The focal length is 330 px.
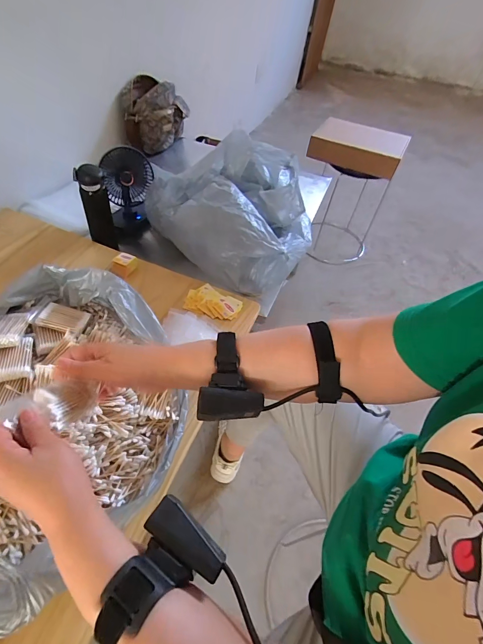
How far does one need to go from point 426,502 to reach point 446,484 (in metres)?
0.029

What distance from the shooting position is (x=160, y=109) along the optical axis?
4.106 feet

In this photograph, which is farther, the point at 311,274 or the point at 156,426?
the point at 311,274

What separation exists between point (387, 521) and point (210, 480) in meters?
0.760

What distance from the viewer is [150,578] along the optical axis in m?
0.227

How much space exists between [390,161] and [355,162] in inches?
5.28

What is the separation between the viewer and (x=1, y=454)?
0.851 feet

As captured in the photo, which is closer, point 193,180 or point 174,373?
point 174,373

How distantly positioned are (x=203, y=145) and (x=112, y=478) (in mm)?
1397

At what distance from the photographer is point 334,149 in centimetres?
139.3

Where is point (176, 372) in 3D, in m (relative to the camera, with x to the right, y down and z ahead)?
(-0.076, 0.058, 0.366)

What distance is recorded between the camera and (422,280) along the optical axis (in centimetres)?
157.5

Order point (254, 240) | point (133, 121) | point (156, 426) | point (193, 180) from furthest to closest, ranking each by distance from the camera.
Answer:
1. point (133, 121)
2. point (193, 180)
3. point (254, 240)
4. point (156, 426)

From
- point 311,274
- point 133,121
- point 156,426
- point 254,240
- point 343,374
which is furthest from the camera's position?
point 311,274

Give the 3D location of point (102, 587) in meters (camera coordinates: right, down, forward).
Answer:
(-0.100, 0.189, 0.219)

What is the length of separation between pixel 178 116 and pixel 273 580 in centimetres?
157.3

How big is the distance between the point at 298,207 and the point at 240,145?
0.244 meters

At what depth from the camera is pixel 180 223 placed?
0.784 metres

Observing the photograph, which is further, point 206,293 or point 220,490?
point 220,490

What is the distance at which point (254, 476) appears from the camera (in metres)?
1.005

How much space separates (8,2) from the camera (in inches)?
32.91

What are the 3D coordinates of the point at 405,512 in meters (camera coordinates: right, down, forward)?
(0.146, 0.173, 0.306)

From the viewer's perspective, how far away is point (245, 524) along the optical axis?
0.890 metres
